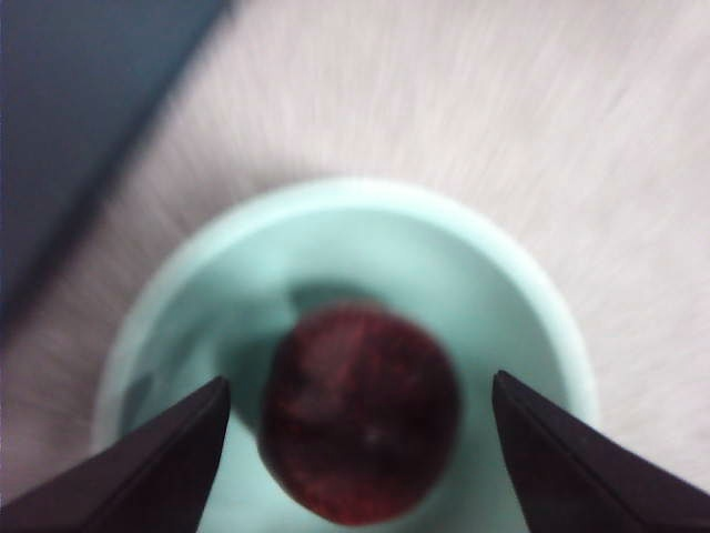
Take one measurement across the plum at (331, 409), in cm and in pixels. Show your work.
Physical span ~ 5.2 cm
Opposite edges: (264, 393), (454, 438)
Span in pixels = sqrt((454 - 264)**2 + (438 - 393)**2) = 195 px
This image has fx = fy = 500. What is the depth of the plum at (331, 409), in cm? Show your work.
Depth = focal length * physical span / span in pixels = 500 * 5.2 / 195 = 13.3 cm
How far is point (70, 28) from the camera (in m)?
0.183
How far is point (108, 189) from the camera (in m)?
0.179
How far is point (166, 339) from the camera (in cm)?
13.4
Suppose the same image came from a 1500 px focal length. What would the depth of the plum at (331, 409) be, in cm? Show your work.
Depth = focal length * physical span / span in pixels = 1500 * 5.2 / 195 = 40.0 cm
